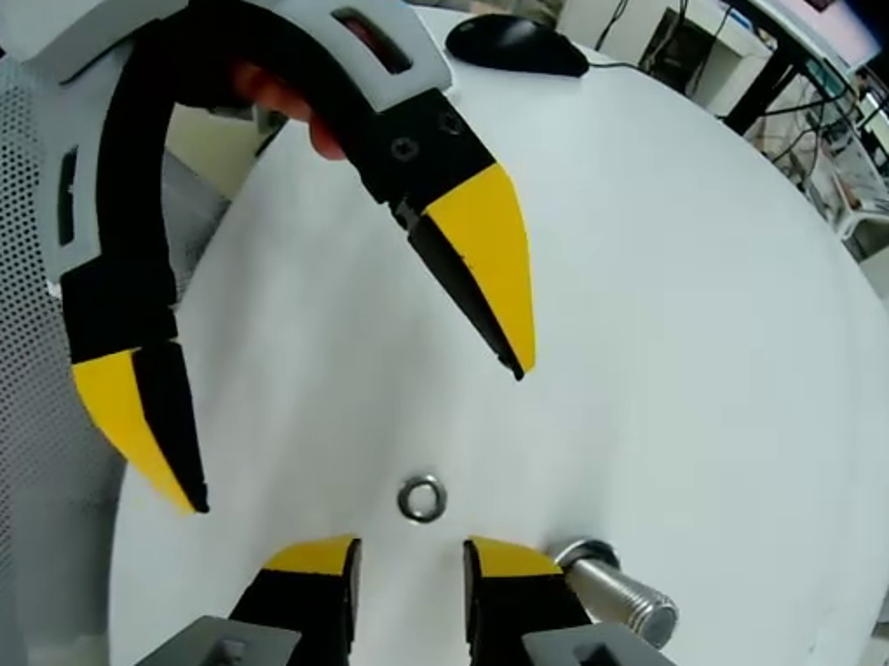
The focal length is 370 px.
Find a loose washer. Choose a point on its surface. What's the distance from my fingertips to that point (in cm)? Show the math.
Where the fingertips would meet: at (406, 548), depth ≈ 12.5 cm
Loose washer: at (422, 499), depth ≈ 13.9 cm
Forward = object depth − fingertip depth = 13.9 − 12.5 = 1.4 cm
Right of the fingertips ≈ 0.6 cm
Down from the fingertips ≈ -1.5 cm
Distance = √(forward² + right² + down²) = √(1.4² + 0.6² + (-1.5)²) = 2.1 cm
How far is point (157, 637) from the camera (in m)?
0.126
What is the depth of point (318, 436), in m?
0.144
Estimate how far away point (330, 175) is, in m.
0.169
